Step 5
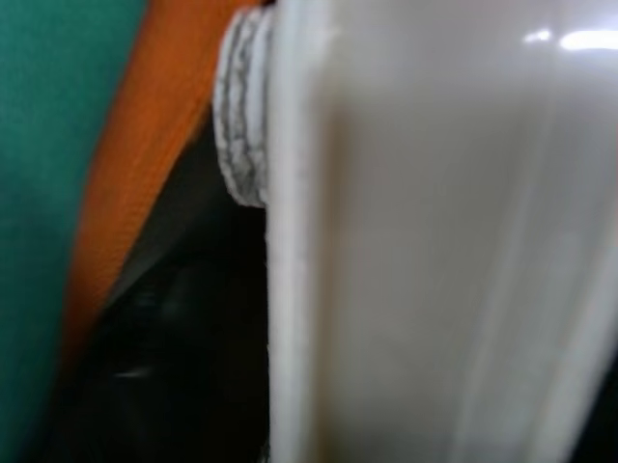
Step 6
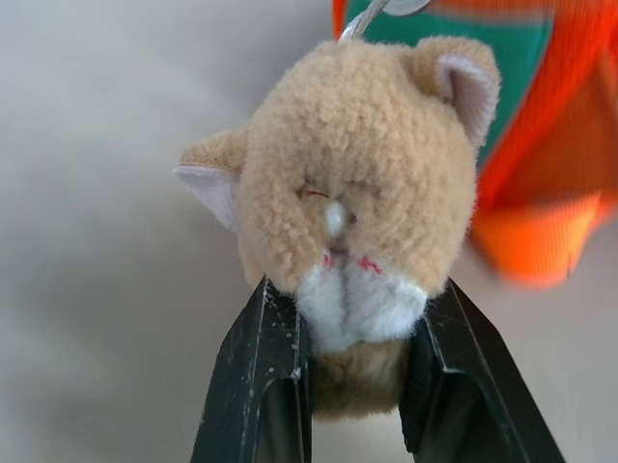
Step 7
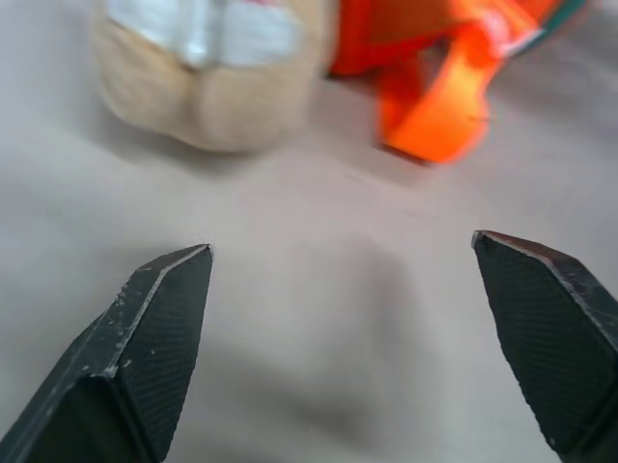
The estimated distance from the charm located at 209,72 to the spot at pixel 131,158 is 49 millimeters.
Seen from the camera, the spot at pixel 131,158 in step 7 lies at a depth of 131 millimeters.
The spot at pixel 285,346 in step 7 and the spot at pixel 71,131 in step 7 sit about 104 millimeters from each other.
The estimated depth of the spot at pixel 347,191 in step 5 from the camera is 50 millimeters.
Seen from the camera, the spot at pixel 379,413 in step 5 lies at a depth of 58 millimeters.
